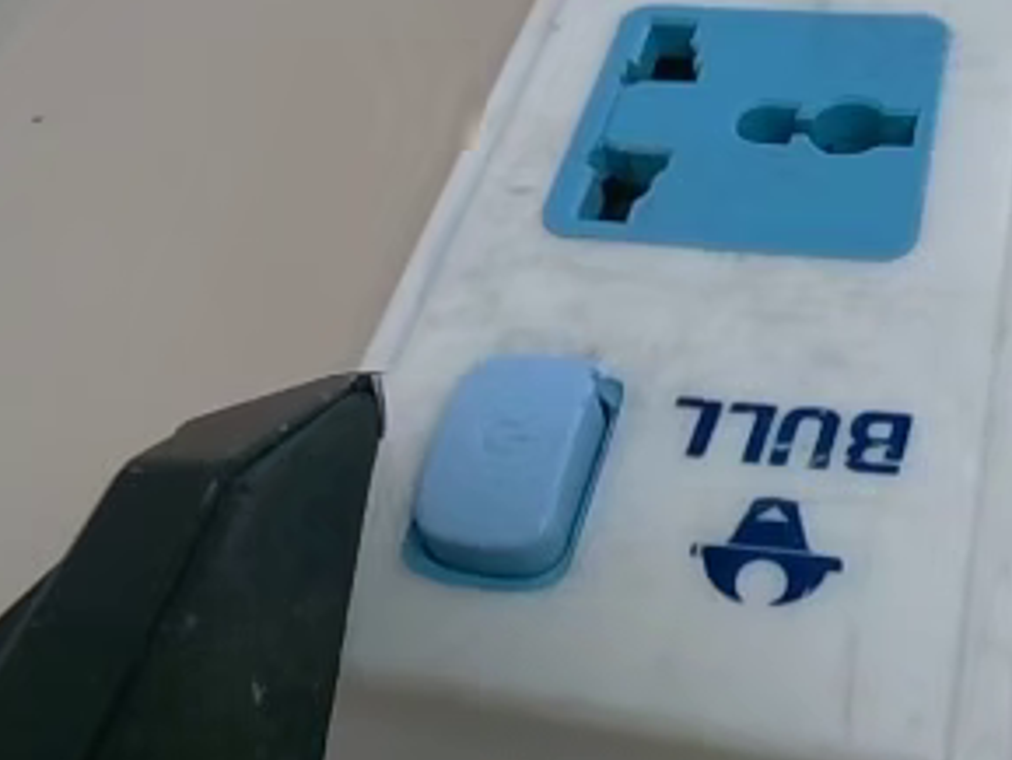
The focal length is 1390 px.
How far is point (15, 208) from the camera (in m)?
0.170
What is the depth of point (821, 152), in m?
0.127
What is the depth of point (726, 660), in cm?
8.9
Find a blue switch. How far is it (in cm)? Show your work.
Position in the image: (513, 460)
Endpoints: (475, 582), (544, 357)
Size in pixels = √((544 - 475)² + (582 - 357)²) = 235 px
Actual size ≈ 1.8 cm
Depth = focal length · actual size / size in pixels = 1390 · 1.8 / 235 = 10.6 cm
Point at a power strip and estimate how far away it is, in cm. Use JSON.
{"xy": [716, 344], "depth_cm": 10.7}
